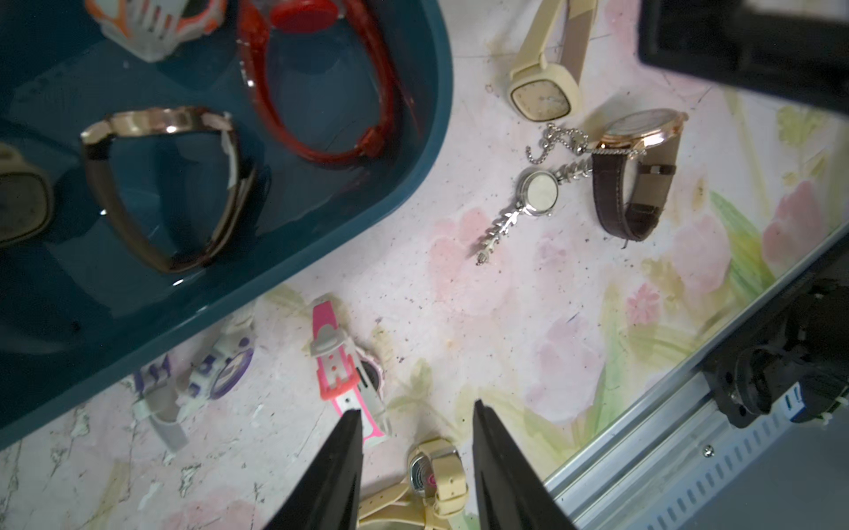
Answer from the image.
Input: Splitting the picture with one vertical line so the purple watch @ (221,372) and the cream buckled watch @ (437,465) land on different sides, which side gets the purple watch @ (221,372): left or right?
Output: left
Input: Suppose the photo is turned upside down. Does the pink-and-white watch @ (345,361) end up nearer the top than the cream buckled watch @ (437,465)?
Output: no
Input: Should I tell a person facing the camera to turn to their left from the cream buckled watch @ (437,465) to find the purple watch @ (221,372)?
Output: no
